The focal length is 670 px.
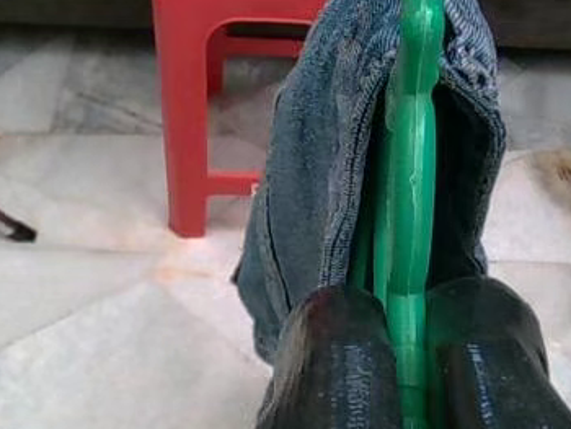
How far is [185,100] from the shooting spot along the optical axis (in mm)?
837

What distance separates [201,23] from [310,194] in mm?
640

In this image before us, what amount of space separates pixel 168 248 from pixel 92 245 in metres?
0.109

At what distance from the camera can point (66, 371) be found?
0.856 meters

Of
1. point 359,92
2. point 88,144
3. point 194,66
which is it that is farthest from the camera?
point 88,144

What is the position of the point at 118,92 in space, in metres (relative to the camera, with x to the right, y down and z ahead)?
(-0.283, -0.206, 1.170)

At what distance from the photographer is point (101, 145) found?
109.4 centimetres

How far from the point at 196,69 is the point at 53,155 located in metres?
0.380

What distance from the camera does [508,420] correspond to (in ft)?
0.193

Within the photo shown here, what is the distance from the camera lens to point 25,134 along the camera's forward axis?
1.104 m

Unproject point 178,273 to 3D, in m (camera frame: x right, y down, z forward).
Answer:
(-0.152, 0.085, 0.953)

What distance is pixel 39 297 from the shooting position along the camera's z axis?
92.3 centimetres

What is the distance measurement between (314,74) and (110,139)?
38.71 inches

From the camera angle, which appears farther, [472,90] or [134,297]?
[134,297]

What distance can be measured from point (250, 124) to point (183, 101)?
320mm

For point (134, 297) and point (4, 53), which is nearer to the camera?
point (134, 297)

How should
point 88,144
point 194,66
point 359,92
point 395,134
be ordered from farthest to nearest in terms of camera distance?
point 88,144 → point 194,66 → point 359,92 → point 395,134

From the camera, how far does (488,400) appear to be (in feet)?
0.200

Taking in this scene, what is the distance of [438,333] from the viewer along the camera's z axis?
7.5cm

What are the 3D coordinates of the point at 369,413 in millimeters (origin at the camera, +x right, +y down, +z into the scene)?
(8, 19, 62)

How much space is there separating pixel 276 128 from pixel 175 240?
2.682 feet

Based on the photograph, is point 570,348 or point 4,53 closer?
point 570,348

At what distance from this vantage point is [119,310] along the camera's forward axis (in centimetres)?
91.3
